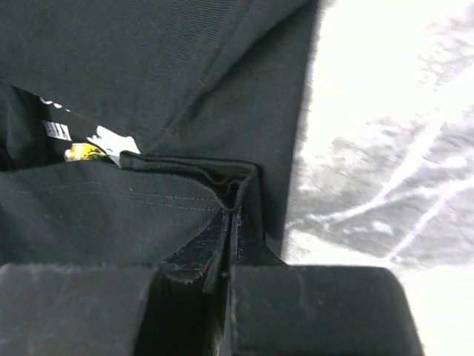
The off-center distance of the black cloth at (200, 79) from the gripper centerline is 1.2 centimeters to the left.
The fingertips would draw even with the black cloth at (200, 79) after a forward move of 2.5 centimeters.
